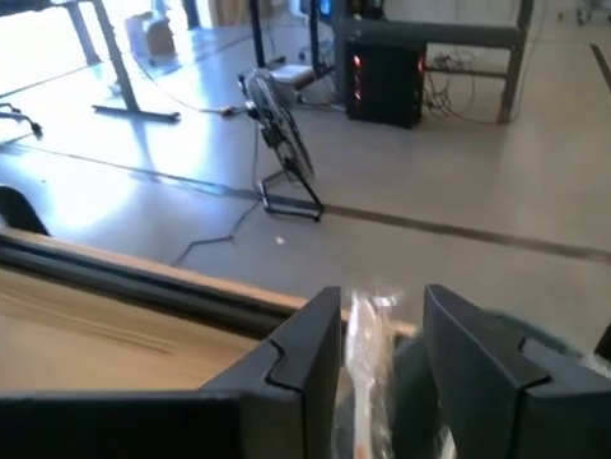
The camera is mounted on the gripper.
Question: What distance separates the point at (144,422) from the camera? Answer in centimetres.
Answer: About 3.7 cm from the camera.

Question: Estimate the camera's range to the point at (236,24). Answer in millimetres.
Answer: Maybe 5068 mm.

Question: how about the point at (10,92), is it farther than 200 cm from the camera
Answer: yes

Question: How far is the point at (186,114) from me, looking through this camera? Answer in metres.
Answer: The depth is 2.967 m.

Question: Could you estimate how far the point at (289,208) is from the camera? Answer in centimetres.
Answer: Looks like 190.3 cm.

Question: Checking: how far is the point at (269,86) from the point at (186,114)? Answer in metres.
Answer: The distance is about 1.379 m.

